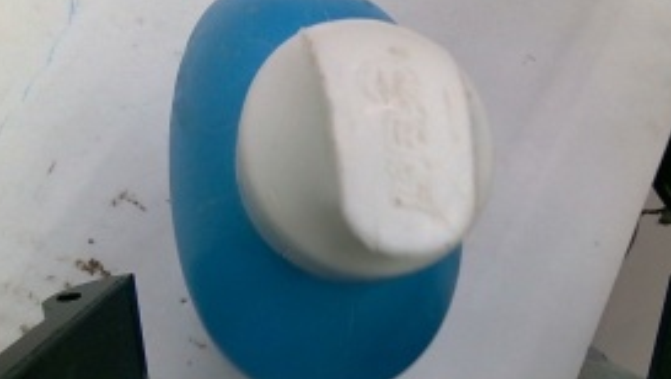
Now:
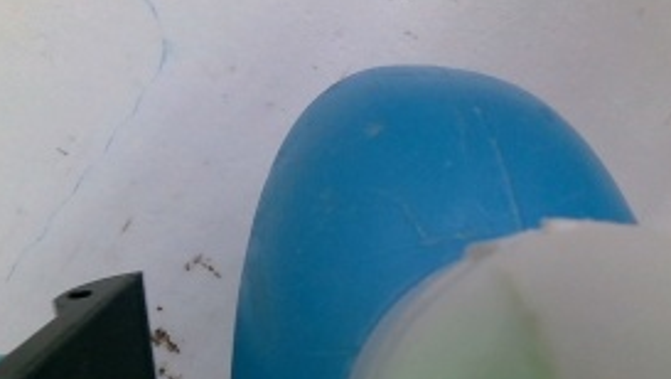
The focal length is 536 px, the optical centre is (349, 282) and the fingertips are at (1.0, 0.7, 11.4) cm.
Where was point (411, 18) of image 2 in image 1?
out of view
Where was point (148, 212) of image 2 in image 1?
[72, 154]
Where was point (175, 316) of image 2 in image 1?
[107, 247]
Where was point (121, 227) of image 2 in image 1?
[47, 169]
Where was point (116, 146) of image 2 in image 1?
[34, 94]
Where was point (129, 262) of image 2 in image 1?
[57, 200]
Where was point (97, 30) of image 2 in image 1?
out of view
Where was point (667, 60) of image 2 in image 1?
[521, 10]
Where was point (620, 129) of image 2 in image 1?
[487, 69]
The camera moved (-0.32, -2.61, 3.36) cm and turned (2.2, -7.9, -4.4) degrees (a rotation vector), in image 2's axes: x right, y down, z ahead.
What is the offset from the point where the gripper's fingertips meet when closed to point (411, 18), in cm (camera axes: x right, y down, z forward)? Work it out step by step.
In image 1: out of view, so can't triangulate
Depth ≈ 23.3 cm
Right of the camera = (x - centre x) · depth / focal length = (411 - 349) · 23.3 / 536 = 2.7 cm
Down from the camera = (y - centre y) · depth / focal length = (18 - 282) · 23.3 / 536 = -11.5 cm
Offset = (right, down, depth) - fingertips = (2.7, -11.5, 23.3) - (1.0, 0.7, 11.4) = (1.7, -12.2, 11.9) cm
Between the fingers? no
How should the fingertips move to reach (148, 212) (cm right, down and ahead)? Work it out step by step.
In image 1: (72, 154)
Lens distortion: small
With the camera's turn undone = (72, 154) rotated by (-2.2, 7.9, 4.4) degrees = (171, 165)
Shift in y = 165 - 212 = -47 px
Pixels from centre = 165 - 282 = -117 px
Depth = (focal length · move down - pixels from centre · move ahead) / shift = (536 · (-2.61) - (-117) · 3.36) / (-47) = (-1398.96 - (-393.12)) / (-47) = -1005.84 / (-47) = 21.4 cm
Right of the camera = (x - centre x) · depth / focal length = (148 - 349) · 21.4 / 536 = -8.0 cm
Down from the camera = (y - centre y) · depth / focal length = (212 - 282) · 21.4 / 536 = -2.8 cm
Offset = (right, down, depth) - fingertips = (-8.0, -2.8, 21.4) - (1.0, 0.7, 11.4) = (-9.0, -3.5, 10.0) cm
Between the fingers? no
